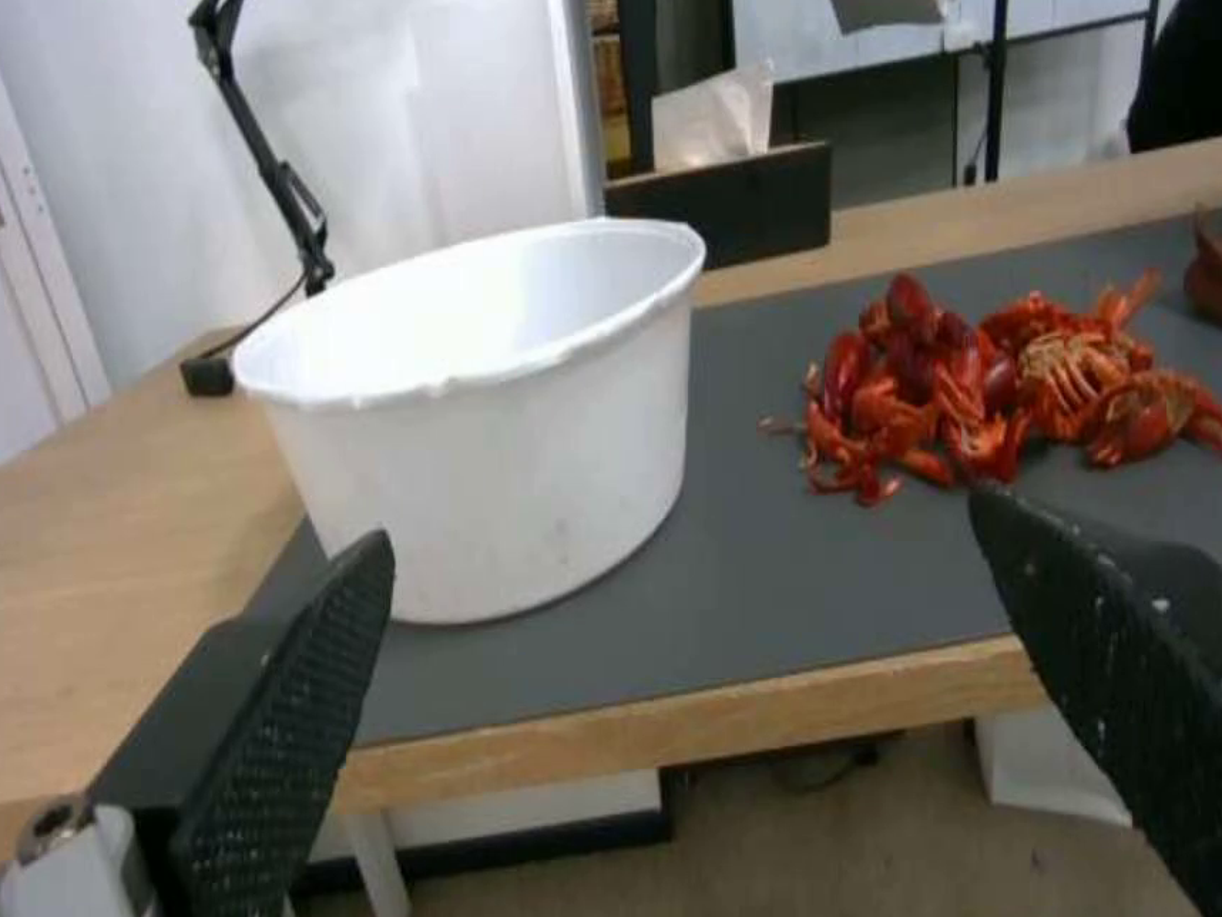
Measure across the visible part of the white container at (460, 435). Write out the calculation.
True size ≈ 17.0 cm
Opposite edges: (299, 490), (687, 360)
Apparent size = sqrt((687 - 299)^2 + (490 - 360)^2) = 409 px
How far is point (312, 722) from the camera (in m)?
0.082
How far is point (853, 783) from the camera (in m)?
1.098
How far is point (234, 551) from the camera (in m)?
0.396
